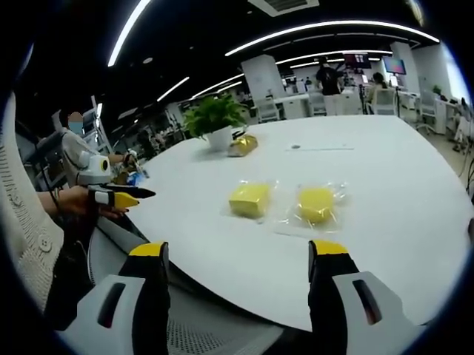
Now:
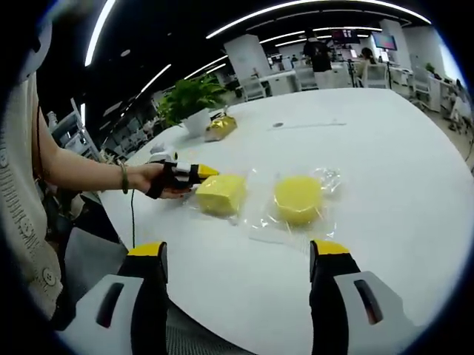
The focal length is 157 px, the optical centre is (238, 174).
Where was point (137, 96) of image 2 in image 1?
[152, 105]
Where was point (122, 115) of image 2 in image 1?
[136, 121]
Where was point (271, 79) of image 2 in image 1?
[285, 101]
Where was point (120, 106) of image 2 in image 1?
[135, 112]
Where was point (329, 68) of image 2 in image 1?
[338, 93]
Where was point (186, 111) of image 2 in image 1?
[211, 126]
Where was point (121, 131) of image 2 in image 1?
[132, 137]
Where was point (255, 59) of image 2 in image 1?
[270, 80]
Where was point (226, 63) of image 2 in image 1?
[242, 82]
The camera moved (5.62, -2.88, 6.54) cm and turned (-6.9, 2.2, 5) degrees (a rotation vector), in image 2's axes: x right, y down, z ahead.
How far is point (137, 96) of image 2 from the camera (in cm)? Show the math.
Match in image 1: (152, 105)
Lens distortion: too large to triangulate
Depth by eye ~ 409.4 cm
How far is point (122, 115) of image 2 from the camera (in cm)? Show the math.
Match in image 1: (136, 121)
Lens distortion: too large to triangulate
Depth by eye ~ 410.3 cm
